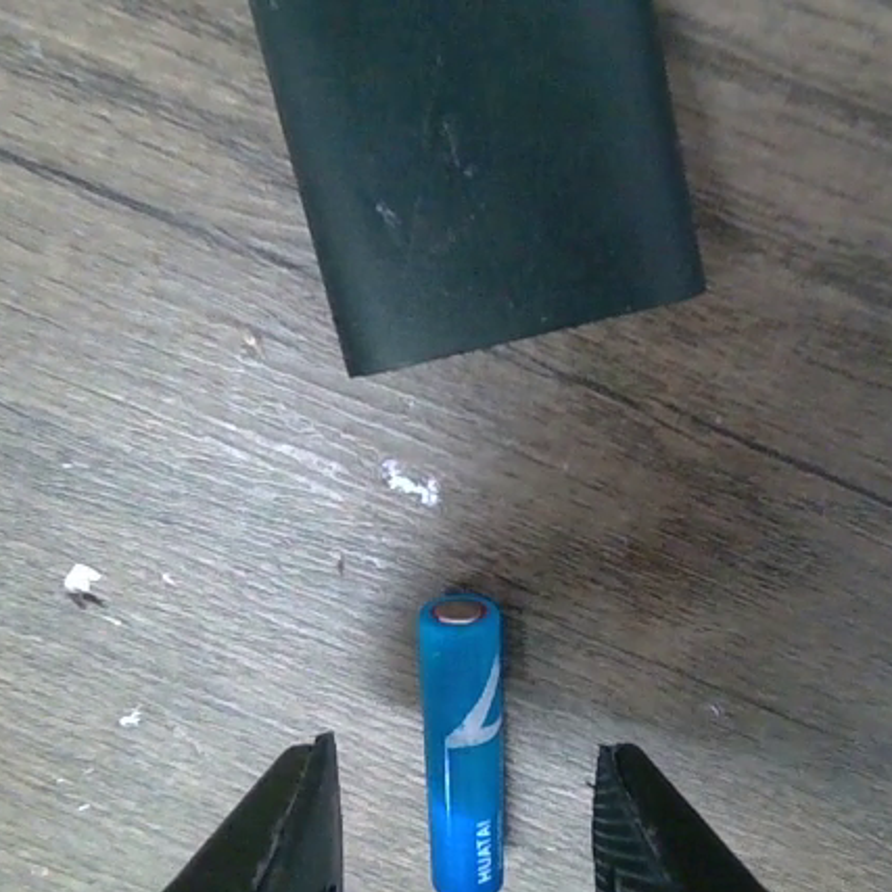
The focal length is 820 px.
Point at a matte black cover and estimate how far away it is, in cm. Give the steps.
Location: (483, 147)
Edges: (301, 189), (669, 102)
Span in the image = sqrt((669 - 301)**2 + (189 - 102)**2) = 378 px
Actual span ~ 3.8 cm
Distance = focal length * actual span / span in the image = 820 * 3.8 / 378 = 8.2 cm
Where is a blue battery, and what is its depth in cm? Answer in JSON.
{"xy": [460, 625], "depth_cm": 9.9}
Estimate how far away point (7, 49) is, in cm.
9.3
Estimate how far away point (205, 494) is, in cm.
10.8
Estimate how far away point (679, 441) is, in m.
0.10
